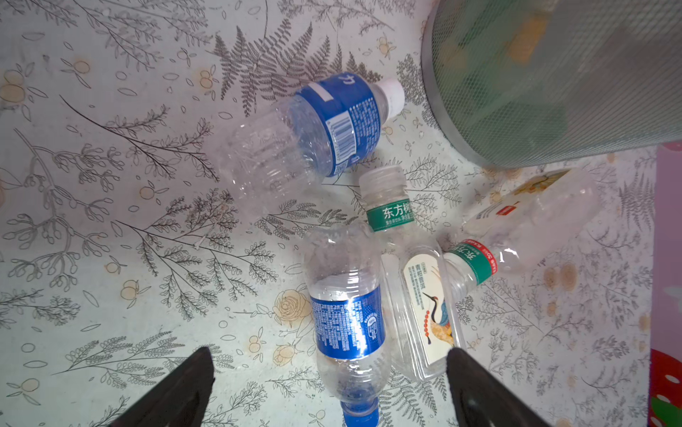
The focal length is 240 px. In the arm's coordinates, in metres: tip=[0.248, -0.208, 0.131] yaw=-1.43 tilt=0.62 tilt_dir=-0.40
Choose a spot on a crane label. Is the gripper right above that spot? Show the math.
Crane label: at (425, 306)
Where the gripper would land: (280, 294)
Error right in the picture: about 0.101 m
Error up in the picture: about -0.004 m
Picture right, in the arm's axes = (cos(yaw), sin(yaw)) = (cos(-1.43), sin(-1.43)) = (0.140, -0.990)
Picture up, in the arm's axes = (-sin(yaw), cos(yaw)) = (0.990, 0.140)
Move = error right * picture right + error up * picture up = 0.101 * (0.140, -0.990) + (-0.004) * (0.990, 0.140) = (0.010, -0.101) m
Target = tip + move = (0.248, -0.208) + (0.010, -0.101) = (0.258, -0.309) m
Length of the move = sqrt(0.010^2 + (-0.101)^2) = 0.101 m
Lined up (within 0.02 m)? 0.101 >= 0.02, so no
